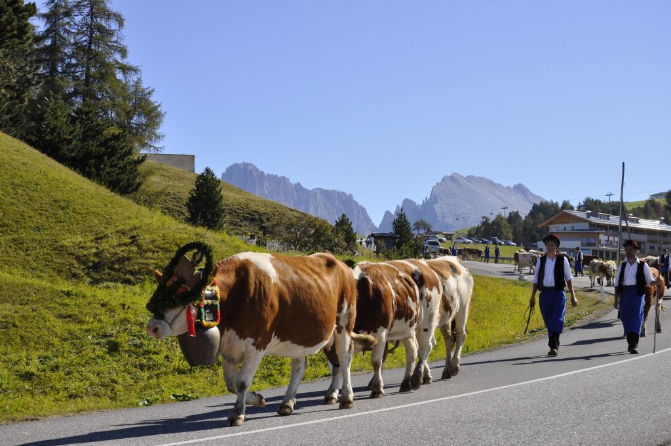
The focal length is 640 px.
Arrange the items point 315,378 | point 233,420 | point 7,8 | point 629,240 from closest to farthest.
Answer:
point 233,420
point 315,378
point 629,240
point 7,8

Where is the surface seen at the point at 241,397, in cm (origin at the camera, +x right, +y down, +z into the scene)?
(-103, 191, 697)

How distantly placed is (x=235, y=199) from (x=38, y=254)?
57506mm

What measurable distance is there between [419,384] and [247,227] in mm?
58787

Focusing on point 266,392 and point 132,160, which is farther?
point 132,160

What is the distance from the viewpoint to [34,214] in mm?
24406

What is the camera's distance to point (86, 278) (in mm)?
19594

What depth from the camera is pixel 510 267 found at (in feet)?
194

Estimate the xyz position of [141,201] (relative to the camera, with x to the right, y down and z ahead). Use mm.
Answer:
(-12927, -1417, 42344)

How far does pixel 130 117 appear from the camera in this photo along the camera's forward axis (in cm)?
5178

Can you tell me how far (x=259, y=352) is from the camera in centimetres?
702

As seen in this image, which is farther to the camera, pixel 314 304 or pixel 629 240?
pixel 629 240

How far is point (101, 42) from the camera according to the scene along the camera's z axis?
165ft

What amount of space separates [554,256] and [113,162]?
34204 mm

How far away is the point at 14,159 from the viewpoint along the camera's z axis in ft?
98.6

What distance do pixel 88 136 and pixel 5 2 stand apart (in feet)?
36.7

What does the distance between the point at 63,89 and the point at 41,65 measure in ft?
10.7

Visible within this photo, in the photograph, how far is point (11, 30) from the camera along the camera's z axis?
31625 mm

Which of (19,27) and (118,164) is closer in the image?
(19,27)

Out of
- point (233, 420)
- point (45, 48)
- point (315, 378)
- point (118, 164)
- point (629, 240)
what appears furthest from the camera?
point (45, 48)

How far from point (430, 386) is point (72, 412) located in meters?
5.38

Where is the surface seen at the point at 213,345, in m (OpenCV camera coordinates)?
(-1.28, 1.28, 6.65)

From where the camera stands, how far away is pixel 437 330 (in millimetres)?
20516
